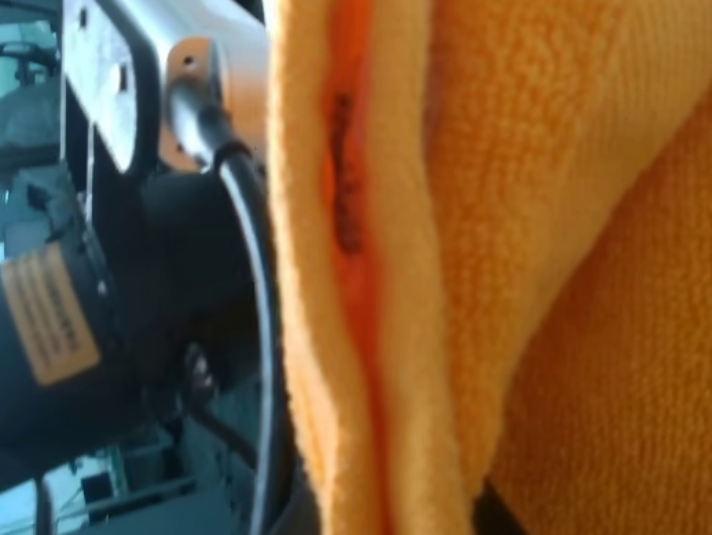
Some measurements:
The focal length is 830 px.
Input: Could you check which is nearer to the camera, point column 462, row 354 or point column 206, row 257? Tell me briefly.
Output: The nearer one is point column 462, row 354.
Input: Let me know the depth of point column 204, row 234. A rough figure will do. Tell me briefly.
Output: Approximately 21 centimeters.
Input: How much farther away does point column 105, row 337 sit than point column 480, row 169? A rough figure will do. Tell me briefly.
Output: About 12 centimeters further away.
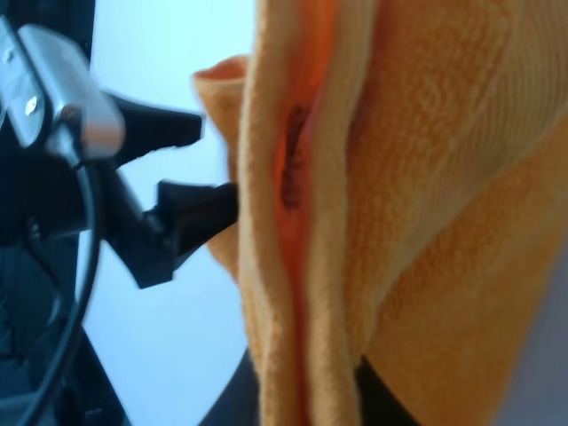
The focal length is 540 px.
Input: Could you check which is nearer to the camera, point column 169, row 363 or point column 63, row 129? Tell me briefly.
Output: The nearer one is point column 63, row 129.
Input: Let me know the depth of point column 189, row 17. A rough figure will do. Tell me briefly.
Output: Approximately 39 centimeters.
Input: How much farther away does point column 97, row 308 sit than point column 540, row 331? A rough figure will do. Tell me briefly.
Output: About 48 centimeters further away.
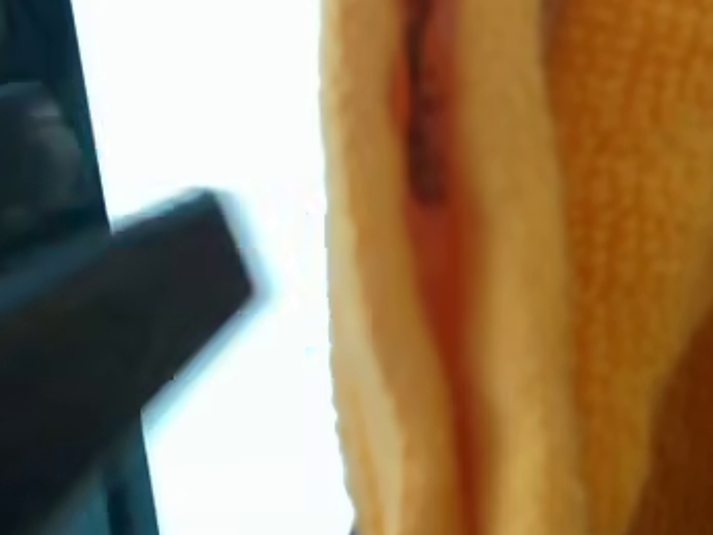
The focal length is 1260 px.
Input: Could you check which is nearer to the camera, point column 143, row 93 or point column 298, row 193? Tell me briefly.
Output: The nearer one is point column 298, row 193.
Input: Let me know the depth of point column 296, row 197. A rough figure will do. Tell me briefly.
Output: Approximately 35 centimeters.
